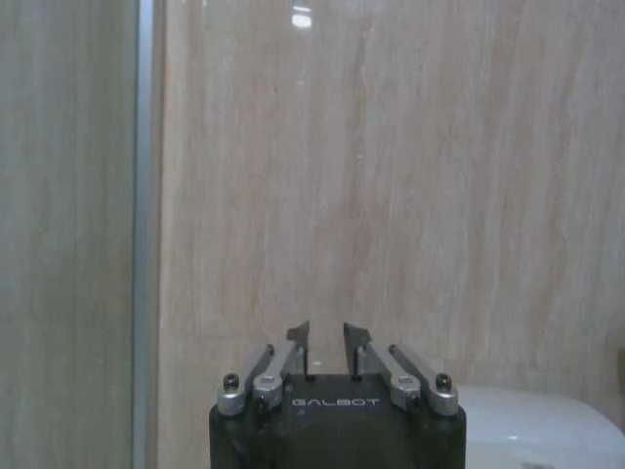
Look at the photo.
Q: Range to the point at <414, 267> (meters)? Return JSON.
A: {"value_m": 0.612}
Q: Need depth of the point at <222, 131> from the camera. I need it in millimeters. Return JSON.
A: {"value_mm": 579}
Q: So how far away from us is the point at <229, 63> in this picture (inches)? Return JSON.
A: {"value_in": 22.6}
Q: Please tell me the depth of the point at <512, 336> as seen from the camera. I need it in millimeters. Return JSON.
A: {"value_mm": 632}
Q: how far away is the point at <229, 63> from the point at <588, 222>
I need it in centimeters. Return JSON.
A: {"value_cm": 73.6}
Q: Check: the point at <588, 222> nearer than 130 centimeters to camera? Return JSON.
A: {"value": true}
